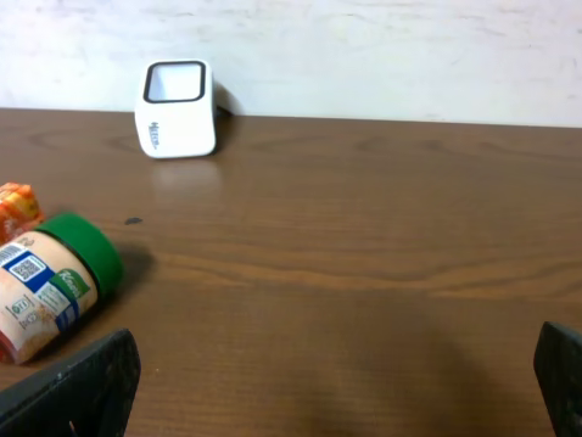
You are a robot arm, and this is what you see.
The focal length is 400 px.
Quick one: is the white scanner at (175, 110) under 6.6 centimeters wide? no
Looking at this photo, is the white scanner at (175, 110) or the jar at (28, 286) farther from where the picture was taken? the white scanner
